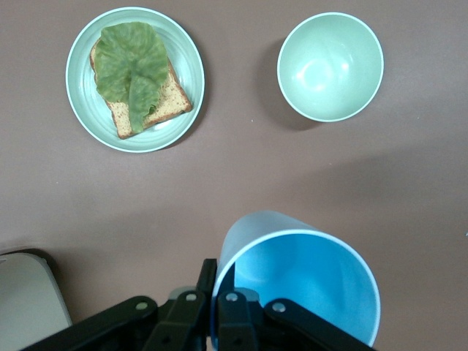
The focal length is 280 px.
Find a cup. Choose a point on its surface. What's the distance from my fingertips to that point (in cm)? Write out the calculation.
Where the fingertips would meet: at (218, 285), depth ≈ 16.4 cm
Cup: at (285, 259), depth ≈ 20.9 cm
Forward = object depth − fingertip depth = 20.9 − 16.4 = 4.5 cm
Right of the fingertips ≈ 4.7 cm
Down from the fingertips ≈ -0.3 cm
Distance = √(forward² + right² + down²) = √(4.5² + 4.7² + (-0.3)²) = 6.5 cm
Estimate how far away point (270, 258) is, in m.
0.214
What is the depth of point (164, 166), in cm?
43.9
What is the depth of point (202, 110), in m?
0.426
